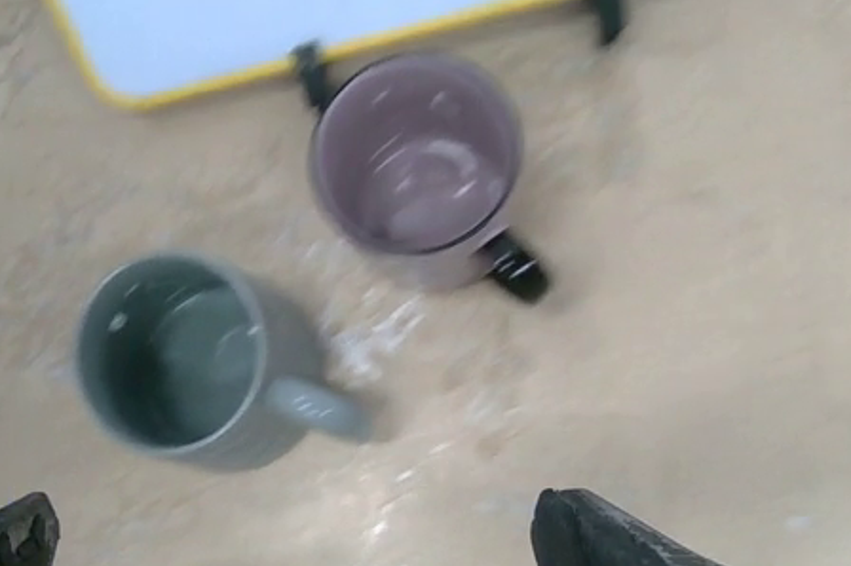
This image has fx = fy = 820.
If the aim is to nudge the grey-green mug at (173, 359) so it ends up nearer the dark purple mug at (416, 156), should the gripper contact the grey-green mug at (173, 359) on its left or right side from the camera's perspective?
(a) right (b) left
(b)

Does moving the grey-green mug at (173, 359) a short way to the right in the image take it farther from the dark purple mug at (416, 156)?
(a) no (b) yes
(a)

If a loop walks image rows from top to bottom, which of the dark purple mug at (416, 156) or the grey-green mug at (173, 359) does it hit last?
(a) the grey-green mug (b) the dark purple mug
(a)

